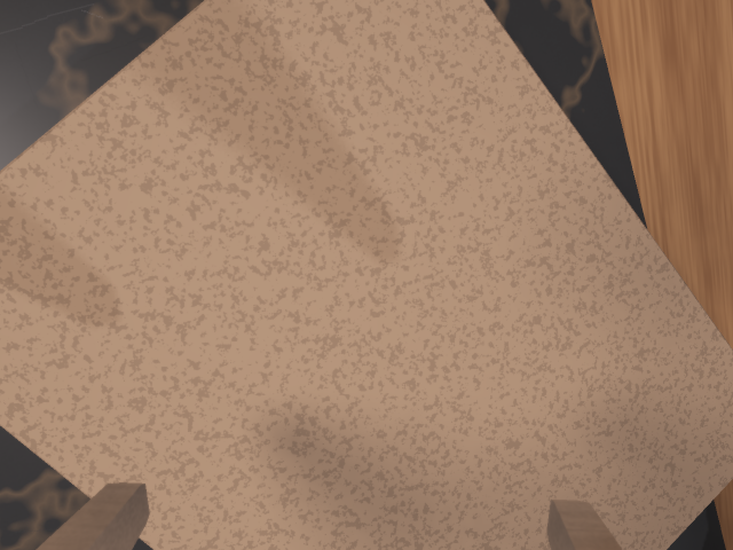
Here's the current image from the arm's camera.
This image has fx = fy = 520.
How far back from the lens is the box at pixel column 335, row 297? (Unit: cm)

Somewhere near 15.4 centimetres.

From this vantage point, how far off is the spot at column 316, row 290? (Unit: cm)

Its depth is about 15.3 centimetres.

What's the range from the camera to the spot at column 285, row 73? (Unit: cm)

The depth is 14.5 centimetres.

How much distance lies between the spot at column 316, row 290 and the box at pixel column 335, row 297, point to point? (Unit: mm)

Approximately 6 millimetres.

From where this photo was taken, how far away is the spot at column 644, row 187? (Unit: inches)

Approximately 7.7 inches.

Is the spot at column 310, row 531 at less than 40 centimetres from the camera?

yes

